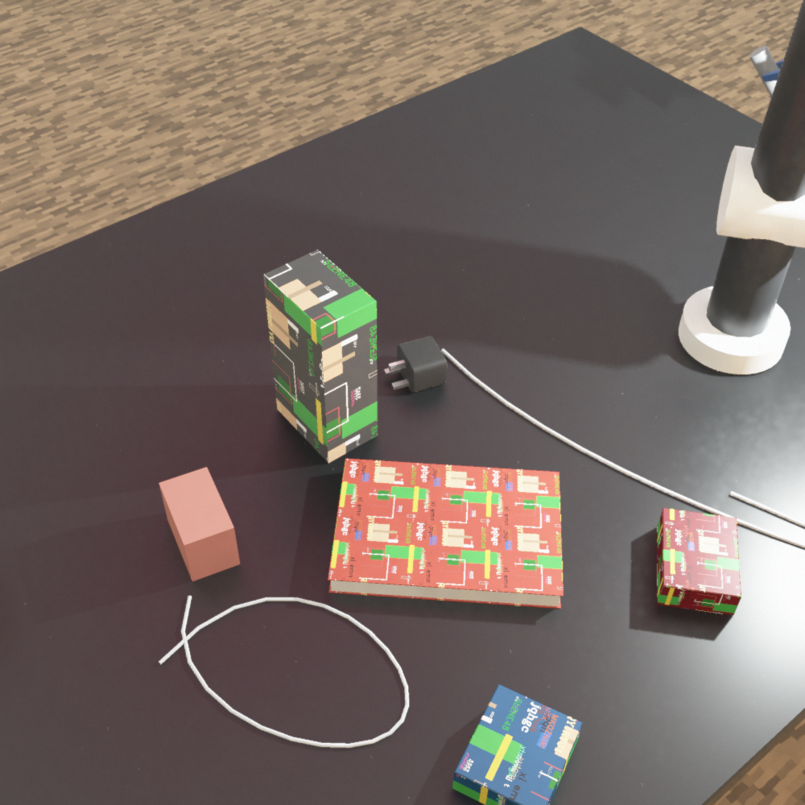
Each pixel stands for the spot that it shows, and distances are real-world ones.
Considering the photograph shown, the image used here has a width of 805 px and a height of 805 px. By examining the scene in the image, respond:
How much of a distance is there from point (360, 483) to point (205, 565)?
0.163 m

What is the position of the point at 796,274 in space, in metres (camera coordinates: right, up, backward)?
(0.463, 0.151, -1.269)

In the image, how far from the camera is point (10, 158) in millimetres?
2505

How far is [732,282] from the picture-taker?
1.101 metres

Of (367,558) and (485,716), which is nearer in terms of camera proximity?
(485,716)

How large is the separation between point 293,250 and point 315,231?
45 millimetres

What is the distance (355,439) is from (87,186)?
1608 millimetres

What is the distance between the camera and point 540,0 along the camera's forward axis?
3076 millimetres

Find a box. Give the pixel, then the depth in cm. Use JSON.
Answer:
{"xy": [698, 562], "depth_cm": 94.8}

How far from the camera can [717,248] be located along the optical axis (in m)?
1.301

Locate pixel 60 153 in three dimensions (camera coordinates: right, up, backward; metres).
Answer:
(-0.798, 0.582, -2.521)

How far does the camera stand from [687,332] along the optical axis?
1.158m

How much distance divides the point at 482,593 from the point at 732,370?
15.72 inches

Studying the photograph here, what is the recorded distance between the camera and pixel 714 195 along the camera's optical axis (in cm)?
137.5

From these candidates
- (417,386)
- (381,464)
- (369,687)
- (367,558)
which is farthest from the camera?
(417,386)

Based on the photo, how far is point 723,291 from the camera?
1117 mm

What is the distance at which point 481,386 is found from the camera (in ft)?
3.717

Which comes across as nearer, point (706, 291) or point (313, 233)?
point (706, 291)
